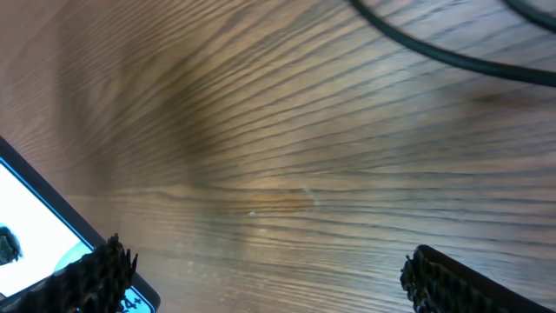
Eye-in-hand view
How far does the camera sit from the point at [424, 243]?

16.5 cm, roughly.

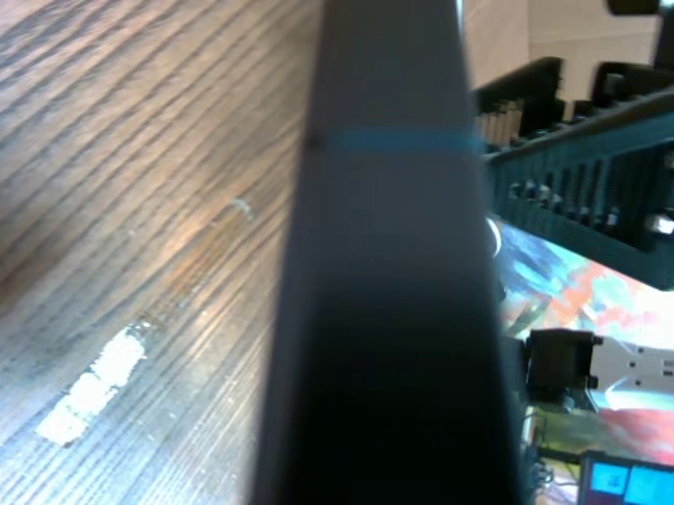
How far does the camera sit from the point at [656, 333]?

108.1 cm, roughly.

